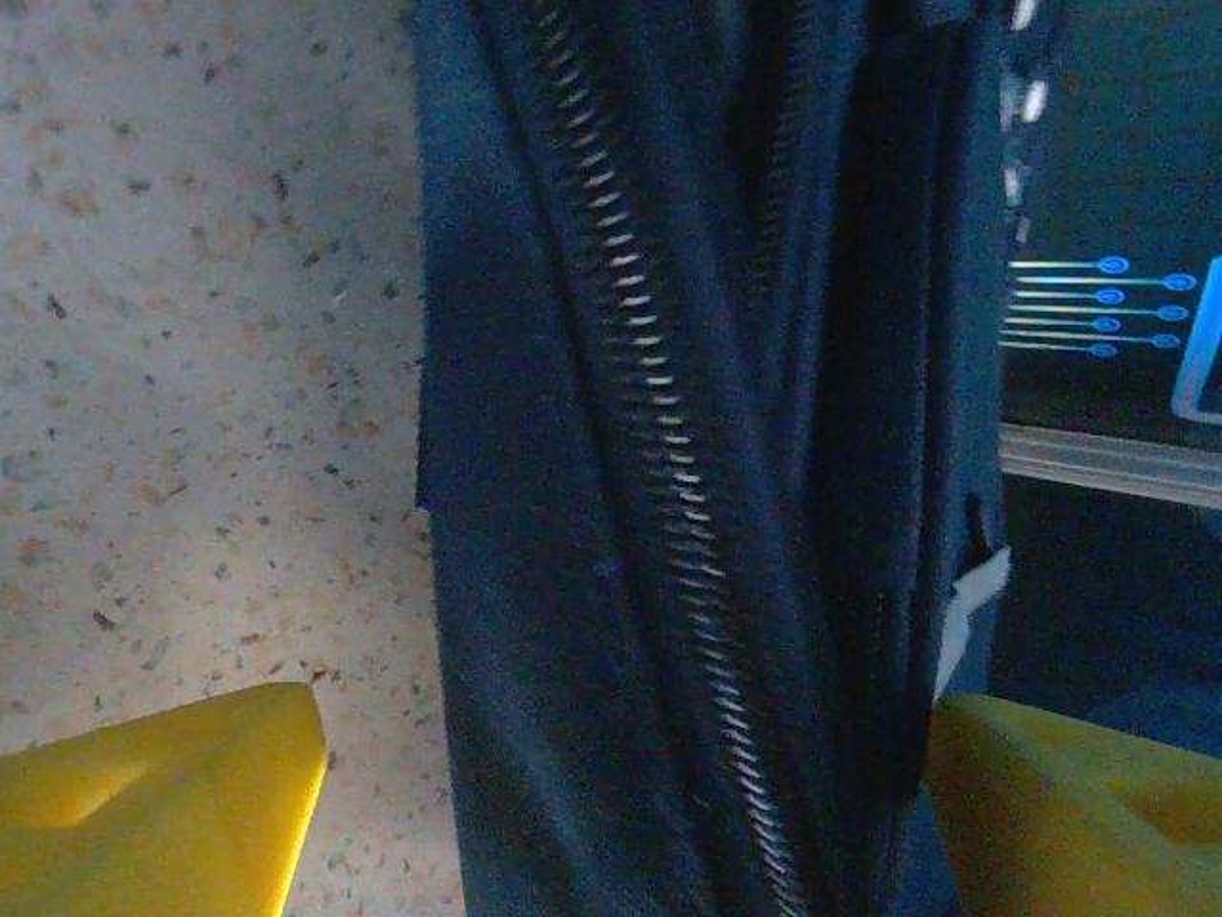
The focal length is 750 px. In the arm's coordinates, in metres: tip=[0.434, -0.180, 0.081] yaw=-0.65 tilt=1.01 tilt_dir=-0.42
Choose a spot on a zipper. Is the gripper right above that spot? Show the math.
Zipper: pixel (634, 344)
Spot straight below the gripper: (621, 730)
Error right in the picture: about -0.008 m
Error up in the picture: about 0.050 m
Picture right, in the arm's axes = (cos(yaw), sin(yaw)) = (cos(-0.65), sin(-0.65)) = (0.796, -0.605)
Picture up, in the arm's axes = (-sin(yaw), cos(yaw)) = (0.605, 0.796)
Move = error right * picture right + error up * picture up = -0.008 * (0.796, -0.605) + 0.050 * (0.605, 0.796) = (0.024, 0.045) m
Goal = tip + move = (0.434, -0.180) + (0.024, 0.045) = (0.458, -0.135) m
Distance to move = sqrt(0.024^2 + 0.045^2) = 0.051 m
Lined up (within 0.02 m)? 0.051 >= 0.02, so no
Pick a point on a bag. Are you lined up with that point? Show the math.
Bag: pixel (617, 262)
Spot straight below the gripper: (621, 730)
Error right in the picture: about -0.009 m
Error up in the picture: about 0.058 m
Picture right, in the arm's axes = (cos(yaw), sin(yaw)) = (cos(-0.65), sin(-0.65)) = (0.796, -0.605)
Picture up, in the arm's axes = (-sin(yaw), cos(yaw)) = (0.605, 0.796)
Move = error right * picture right + error up * picture up = -0.009 * (0.796, -0.605) + 0.058 * (0.605, 0.796) = (0.028, 0.052) m
Goal = tip + move = (0.434, -0.180) + (0.028, 0.052) = (0.462, -0.128) m
Distance to move = sqrt(0.028^2 + 0.052^2) = 0.059 m
Lined up (within 0.02 m)? 0.059 >= 0.02, so no
